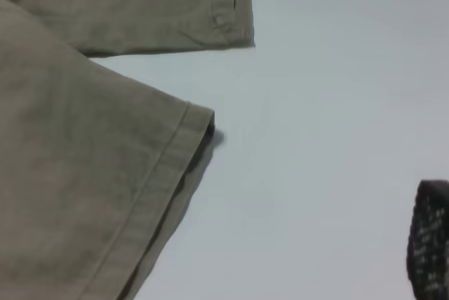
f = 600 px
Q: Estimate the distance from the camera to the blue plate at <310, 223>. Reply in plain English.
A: I can't find the blue plate in this picture.
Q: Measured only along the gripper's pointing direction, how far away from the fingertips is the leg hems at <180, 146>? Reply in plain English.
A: About 28.2 cm, forward only.
